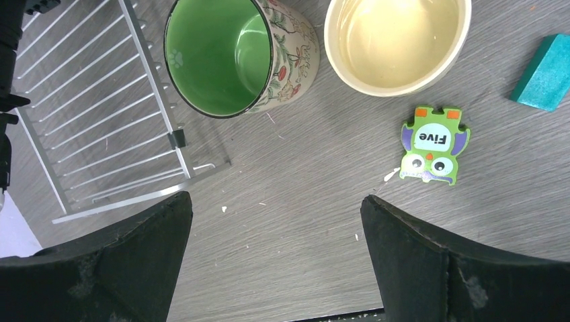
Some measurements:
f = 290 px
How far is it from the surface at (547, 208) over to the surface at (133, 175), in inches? 20.8 in
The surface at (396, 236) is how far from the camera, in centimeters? 10.5 cm
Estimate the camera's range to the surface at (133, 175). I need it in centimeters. 47.6 cm
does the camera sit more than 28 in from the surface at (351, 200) no
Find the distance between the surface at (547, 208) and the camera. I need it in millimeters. 252 mm
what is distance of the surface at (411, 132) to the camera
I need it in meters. 0.262 m
